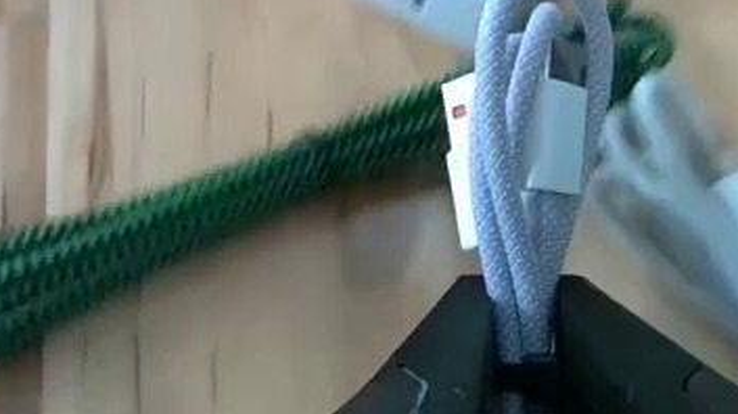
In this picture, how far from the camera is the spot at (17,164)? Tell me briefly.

Close to 0.153 m.

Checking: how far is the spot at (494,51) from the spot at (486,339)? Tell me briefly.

About 0.041 m apart.

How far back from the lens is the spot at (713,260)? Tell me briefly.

It's roughly 0.119 m from the lens.

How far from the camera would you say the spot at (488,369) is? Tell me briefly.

Looks like 0.077 m.

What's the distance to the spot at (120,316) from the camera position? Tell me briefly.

Depth: 0.141 m.

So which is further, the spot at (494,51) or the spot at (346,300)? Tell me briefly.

The spot at (346,300) lies farther out.

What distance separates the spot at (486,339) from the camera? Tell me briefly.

Depth: 0.081 m.

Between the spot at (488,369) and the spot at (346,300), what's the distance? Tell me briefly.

~0.062 m

